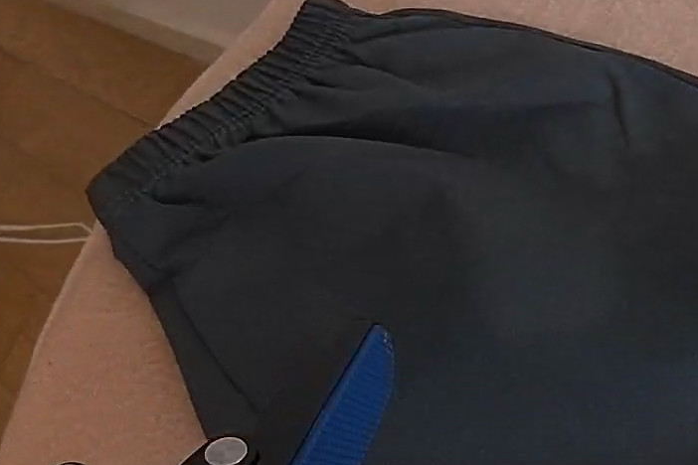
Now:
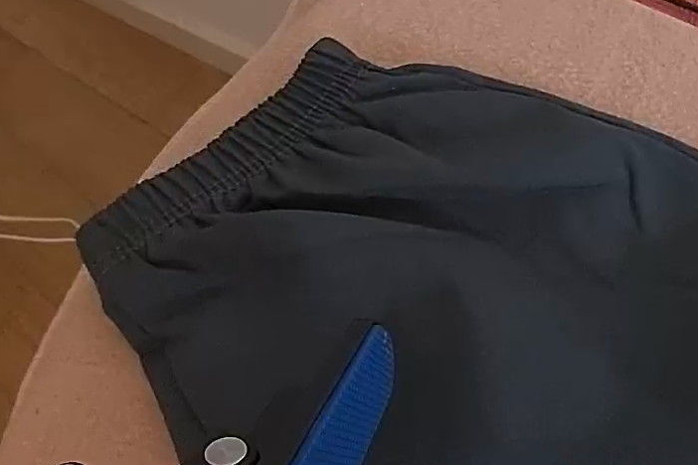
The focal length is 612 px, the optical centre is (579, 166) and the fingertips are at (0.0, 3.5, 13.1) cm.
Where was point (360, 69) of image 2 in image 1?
[352, 16]
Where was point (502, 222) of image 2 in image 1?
[492, 141]
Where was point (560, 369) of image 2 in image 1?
[555, 271]
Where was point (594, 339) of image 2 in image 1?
[587, 242]
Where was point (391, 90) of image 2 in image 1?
[382, 32]
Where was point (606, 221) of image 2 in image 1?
[594, 137]
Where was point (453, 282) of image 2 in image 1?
[446, 195]
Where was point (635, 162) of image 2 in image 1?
[620, 83]
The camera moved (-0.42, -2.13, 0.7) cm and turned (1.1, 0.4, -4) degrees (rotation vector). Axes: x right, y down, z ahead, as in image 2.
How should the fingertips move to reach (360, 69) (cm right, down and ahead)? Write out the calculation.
Same point in image 1: (352, 16)
Lens distortion: too large to triangulate
Depth by eye: about 18.8 cm
Right of the camera: about -7.1 cm
Down from the camera: about -3.2 cm
Offset = (right, down, depth) - fingertips = (-7.1, -3.2, 18.8) - (0.0, 3.5, 13.1) = (-7.1, -6.7, 5.7) cm
Is that point where the fingertips would close? no
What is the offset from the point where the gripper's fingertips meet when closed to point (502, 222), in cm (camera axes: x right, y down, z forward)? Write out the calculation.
Same point in image 1: (492, 141)
Lens distortion: small
Corrected for the turn = (492, 141) rotated by (-1.1, -0.4, 4) degrees = (489, 147)
Disparity in y = 147 - 222 = -75 px
Pixels from centre = 147 - 166 = -19 px
Depth = (focal length * move down - pixels from centre * move ahead) / disparity = (612 * (-2.13) - (-19) * 0.7) / (-75) = (-1303.56 - (-13.3)) / (-75) = -1290.26 / (-75) = 17.2 cm
Right of the camera = (x - centre x) * depth / focal length = (502 - 579) * 17.2 / 612 = -2.2 cm
Down from the camera = (y - centre y) * depth / focal length = (222 - 166) * 17.2 / 612 = 1.6 cm
Offset = (right, down, depth) - fingertips = (-2.2, 1.6, 17.2) - (0.0, 3.5, 13.1) = (-2.2, -1.9, 4.1) cm
Is that point where the fingertips would close? no
